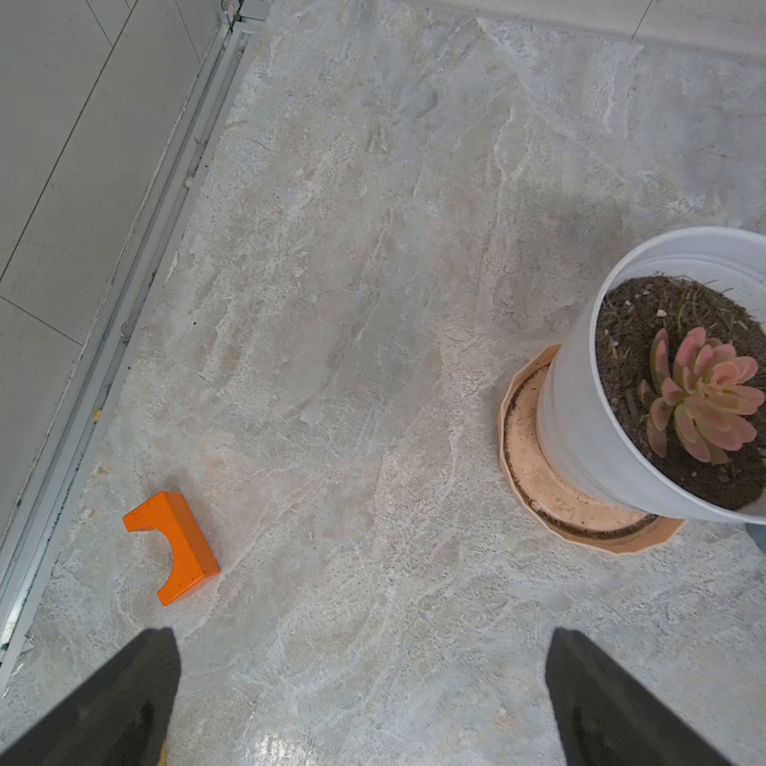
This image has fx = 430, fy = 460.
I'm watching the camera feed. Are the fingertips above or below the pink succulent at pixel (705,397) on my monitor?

below

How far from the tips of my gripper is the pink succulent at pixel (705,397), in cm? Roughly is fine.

20 cm

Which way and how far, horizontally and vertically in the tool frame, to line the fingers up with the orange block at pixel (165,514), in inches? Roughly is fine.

5 in left and 4 in down

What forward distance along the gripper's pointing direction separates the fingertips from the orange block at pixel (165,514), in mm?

146 mm

